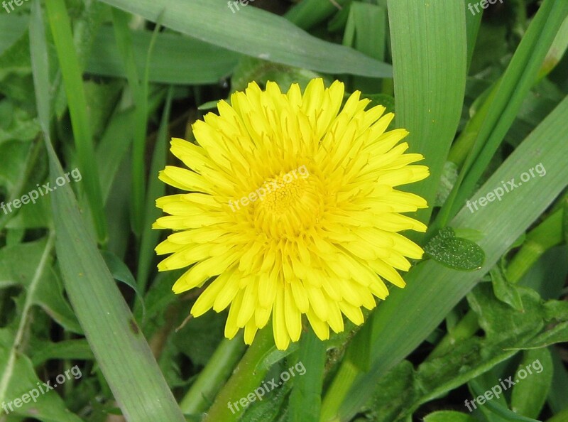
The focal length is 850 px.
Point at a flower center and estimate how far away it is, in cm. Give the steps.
Position in the image: (288, 205)
Edge pixels: (262, 231), (316, 177)
Size in pixels = sqrt((316 - 262)^2 + (231 - 177)^2) = 76 px
True size ≈ 1.0 cm
Distance from the camera = focal length * true size / size in pixels = 850 * 1.0 / 76 = 11.2 cm
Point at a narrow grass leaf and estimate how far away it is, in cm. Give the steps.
Position in the image: (165, 59)
Edge pixels: (92, 55), (236, 65)
Size in pixels = sqrt((236 - 92)^2 + (65 - 55)^2) = 144 px
True size ≈ 2.6 cm
Distance from the camera = focal length * true size / size in pixels = 850 * 2.6 / 144 = 15.3 cm
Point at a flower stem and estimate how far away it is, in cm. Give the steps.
Position in the image: (213, 376)
Edge pixels: (186, 413), (241, 334)
Size in pixels = sqrt((241 - 186)^2 + (413 - 334)^2) = 96 px
True size ≈ 1.5 cm
Distance from the camera = focal length * true size / size in pixels = 850 * 1.5 / 96 = 13.3 cm
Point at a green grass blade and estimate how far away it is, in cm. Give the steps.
Position in the image: (138, 113)
Edge pixels: (125, 13), (138, 234)
Size in pixels = sqrt((138 - 125)^2 + (234 - 13)^2) = 221 px
True size ≈ 3.7 cm
Distance from the camera = focal length * true size / size in pixels = 850 * 3.7 / 221 = 14.2 cm
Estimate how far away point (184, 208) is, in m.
0.117
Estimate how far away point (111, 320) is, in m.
0.126
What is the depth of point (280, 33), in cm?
13.9
